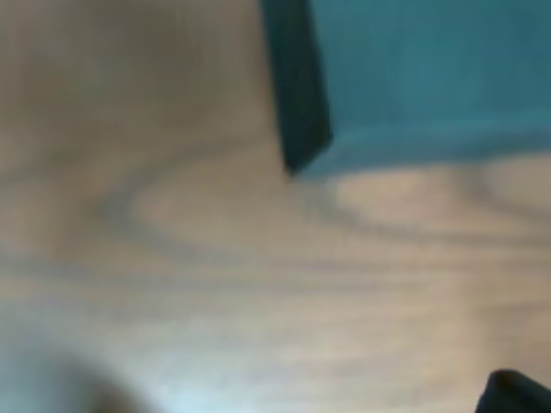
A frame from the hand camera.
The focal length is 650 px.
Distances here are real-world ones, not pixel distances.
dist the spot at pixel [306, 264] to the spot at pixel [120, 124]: 0.127m
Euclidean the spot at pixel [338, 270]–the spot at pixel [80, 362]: 0.145m
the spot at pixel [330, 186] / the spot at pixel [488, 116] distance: 0.096m
